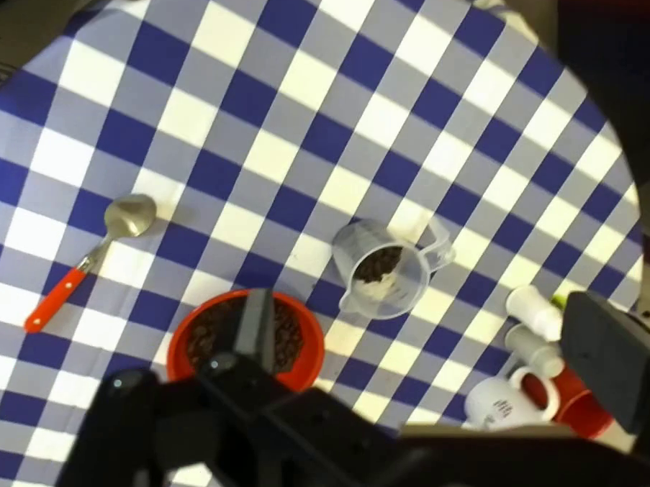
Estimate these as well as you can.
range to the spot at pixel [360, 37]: 492 mm
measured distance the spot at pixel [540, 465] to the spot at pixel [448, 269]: 546 mm
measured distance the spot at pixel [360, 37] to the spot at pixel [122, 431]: 464 mm
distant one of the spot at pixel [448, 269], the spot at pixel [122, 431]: the spot at pixel [448, 269]
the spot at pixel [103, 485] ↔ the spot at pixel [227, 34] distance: 445 mm
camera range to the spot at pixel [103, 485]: 80 mm
